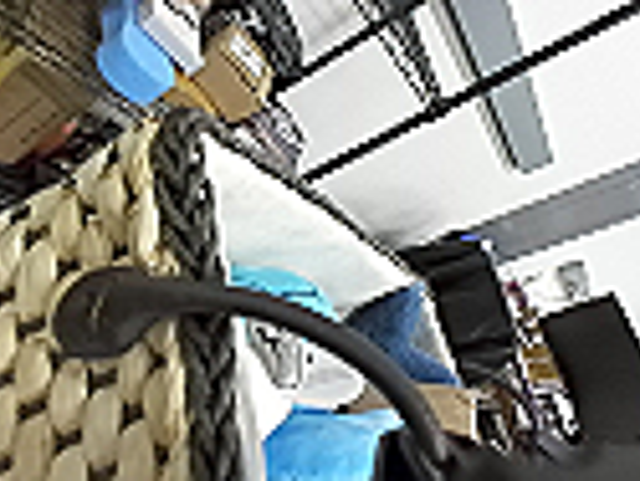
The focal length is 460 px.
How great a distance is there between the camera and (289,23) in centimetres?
111.3

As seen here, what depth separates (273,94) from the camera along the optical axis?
3.650 ft

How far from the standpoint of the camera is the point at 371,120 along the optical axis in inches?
57.15

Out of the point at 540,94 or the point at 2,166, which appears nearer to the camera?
the point at 2,166

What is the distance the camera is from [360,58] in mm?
1257

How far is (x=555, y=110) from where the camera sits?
1.47 m

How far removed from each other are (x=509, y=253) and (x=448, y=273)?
799mm

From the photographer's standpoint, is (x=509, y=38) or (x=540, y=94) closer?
(x=509, y=38)

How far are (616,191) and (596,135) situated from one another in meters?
0.46

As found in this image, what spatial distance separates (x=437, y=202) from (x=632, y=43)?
81.5 cm

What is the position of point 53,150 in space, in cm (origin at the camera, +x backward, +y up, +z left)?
(-98.4, 18.9, 56.0)

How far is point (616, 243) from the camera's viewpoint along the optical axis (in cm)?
234.9

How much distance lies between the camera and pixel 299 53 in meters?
1.16

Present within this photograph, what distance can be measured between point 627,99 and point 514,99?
418mm

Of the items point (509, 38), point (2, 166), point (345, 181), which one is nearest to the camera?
point (2, 166)

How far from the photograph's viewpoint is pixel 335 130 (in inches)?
58.24

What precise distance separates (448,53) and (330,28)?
1.114 feet

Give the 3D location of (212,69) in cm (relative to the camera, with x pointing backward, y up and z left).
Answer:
(-88.0, 32.4, 20.2)

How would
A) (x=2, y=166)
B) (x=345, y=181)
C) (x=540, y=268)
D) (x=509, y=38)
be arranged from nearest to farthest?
(x=2, y=166), (x=509, y=38), (x=345, y=181), (x=540, y=268)

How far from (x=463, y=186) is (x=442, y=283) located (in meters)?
0.41

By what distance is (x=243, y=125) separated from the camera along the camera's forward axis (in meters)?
0.95

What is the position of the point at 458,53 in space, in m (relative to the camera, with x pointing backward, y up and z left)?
(-1.250, 0.508, -0.376)

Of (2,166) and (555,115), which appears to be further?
(555,115)
